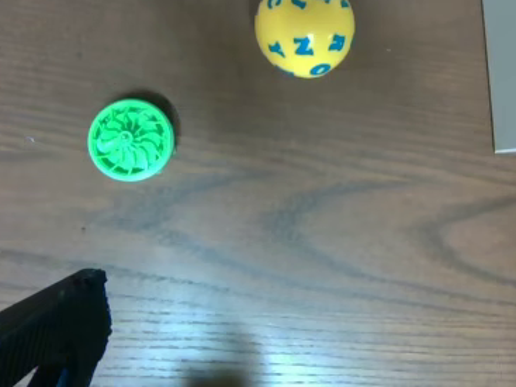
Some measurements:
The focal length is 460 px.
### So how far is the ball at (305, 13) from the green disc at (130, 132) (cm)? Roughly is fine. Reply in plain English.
Straight-line distance, the ball at (305, 13) to the green disc at (130, 132): 13 centimeters.

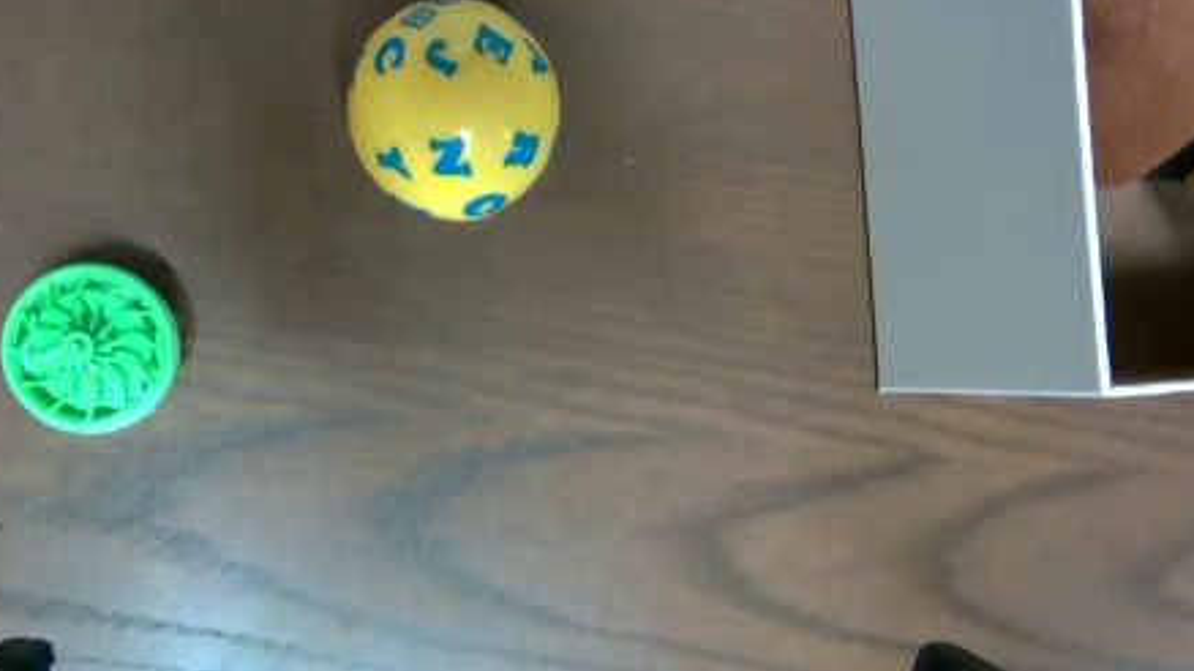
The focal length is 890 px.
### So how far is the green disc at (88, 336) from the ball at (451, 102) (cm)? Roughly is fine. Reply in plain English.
Straight-line distance, the green disc at (88, 336) to the ball at (451, 102): 13 centimeters.

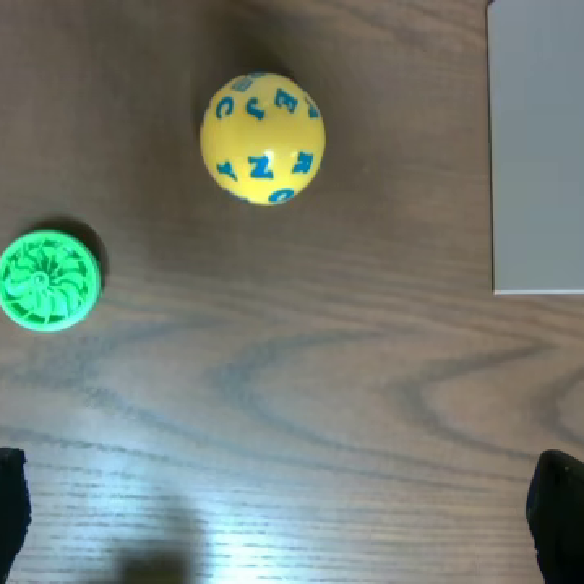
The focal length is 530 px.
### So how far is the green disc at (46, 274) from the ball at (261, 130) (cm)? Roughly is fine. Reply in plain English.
Straight-line distance, the green disc at (46, 274) to the ball at (261, 130): 13 centimeters.

